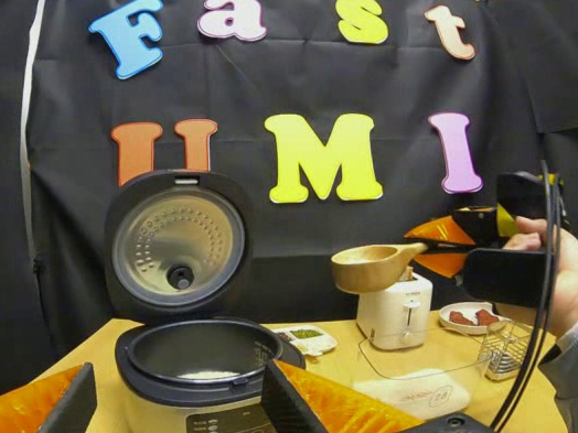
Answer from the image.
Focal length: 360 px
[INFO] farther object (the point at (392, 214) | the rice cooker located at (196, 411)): the point at (392, 214)
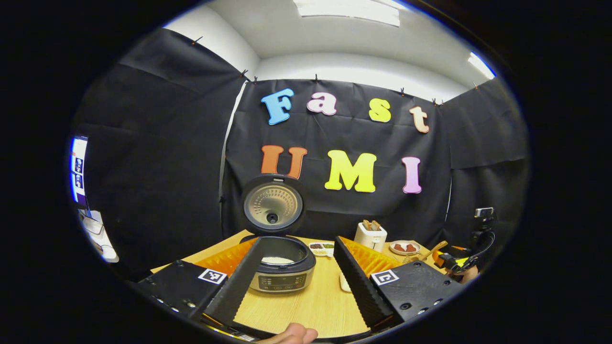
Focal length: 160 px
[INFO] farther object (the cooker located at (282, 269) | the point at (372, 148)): the point at (372, 148)
